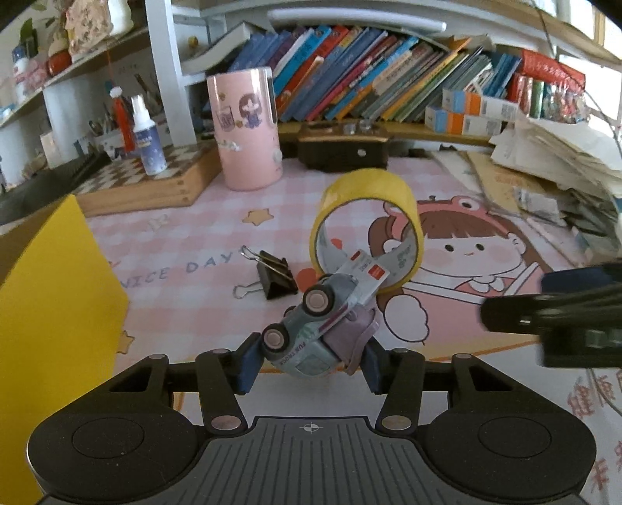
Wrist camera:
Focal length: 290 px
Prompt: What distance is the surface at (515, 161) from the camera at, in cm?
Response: about 36.3 cm

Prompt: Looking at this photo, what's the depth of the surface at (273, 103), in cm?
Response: about 31.6 cm

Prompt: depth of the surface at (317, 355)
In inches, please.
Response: about 5.0 in

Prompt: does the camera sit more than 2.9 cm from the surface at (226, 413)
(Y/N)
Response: Y

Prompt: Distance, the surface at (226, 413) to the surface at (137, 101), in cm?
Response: about 38.8 cm

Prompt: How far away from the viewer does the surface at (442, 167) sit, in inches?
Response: about 15.8 in

